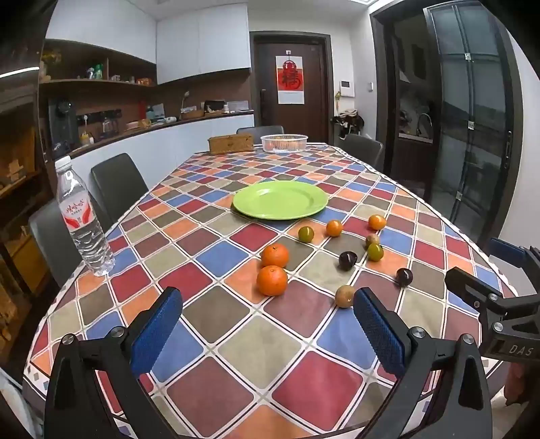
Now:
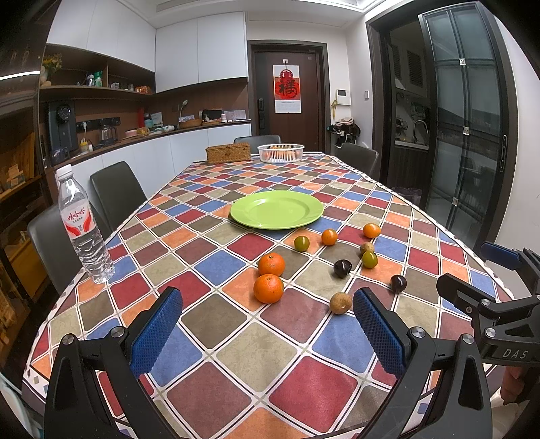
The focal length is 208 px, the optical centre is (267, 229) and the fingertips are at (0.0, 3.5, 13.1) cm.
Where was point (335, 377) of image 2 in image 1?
[340, 373]
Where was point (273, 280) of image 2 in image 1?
[276, 271]
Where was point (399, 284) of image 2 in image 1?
[405, 277]
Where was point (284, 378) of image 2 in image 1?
[288, 374]
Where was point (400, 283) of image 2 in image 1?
[406, 276]
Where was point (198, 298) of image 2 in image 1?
[200, 290]
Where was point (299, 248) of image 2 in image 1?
[303, 239]
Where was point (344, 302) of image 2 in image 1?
[350, 295]
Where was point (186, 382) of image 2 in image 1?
[187, 378]
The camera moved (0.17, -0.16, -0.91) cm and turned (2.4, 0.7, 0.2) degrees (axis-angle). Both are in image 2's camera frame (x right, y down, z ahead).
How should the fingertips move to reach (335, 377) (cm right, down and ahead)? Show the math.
In image 1: (340, 373)
Lens distortion: too large to triangulate
Estimated depth ≈ 16.4 cm
Right of the camera ≈ 6.9 cm
Down from the camera ≈ 15.0 cm
Offset = (right, down, depth) - fingertips = (6.9, 15.0, 16.4) - (0.0, 3.5, 13.1) = (6.9, 11.5, 3.3) cm
Between the fingers? no
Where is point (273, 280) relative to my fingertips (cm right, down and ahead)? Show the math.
In image 1: (276, 271)
Lens distortion: small
With the camera's turn undone = (276, 271) rotated by (-2.4, -0.7, -0.2) degrees = (274, 280)
Parallax in x = 274 - 273 = 1 px, too small to triangulate
Estimated depth ≈ 25.9 cm
Right of the camera = (x - centre x) × depth / focal length = (273 - 267) × 25.9 / 208 = 0.7 cm
Down from the camera = (y - centre y) × depth / focal length = (280 - 229) × 25.9 / 208 = 6.4 cm
Offset = (right, down, depth) - fingertips = (0.7, 6.4, 25.9) - (0.0, 3.5, 13.1) = (0.7, 2.9, 12.8) cm
Between the fingers? no
